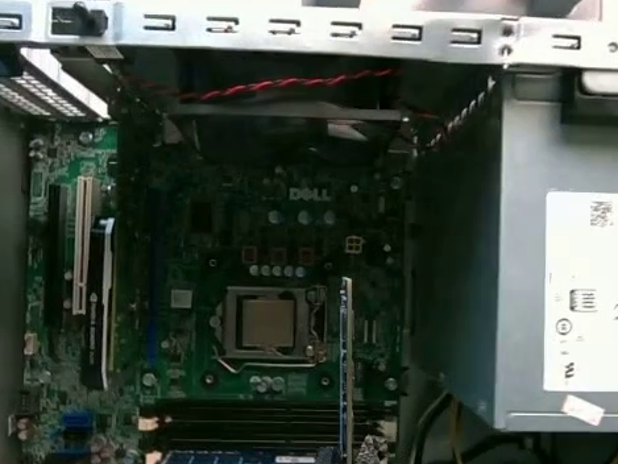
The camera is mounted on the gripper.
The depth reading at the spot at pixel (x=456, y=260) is 261 mm.
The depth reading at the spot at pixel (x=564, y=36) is 196 mm.
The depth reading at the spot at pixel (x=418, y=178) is 349 mm.
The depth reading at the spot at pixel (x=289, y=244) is 342 mm.
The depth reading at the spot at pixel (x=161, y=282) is 340 mm.
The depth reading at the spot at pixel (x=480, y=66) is 200 mm.
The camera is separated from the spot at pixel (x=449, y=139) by 278 mm.
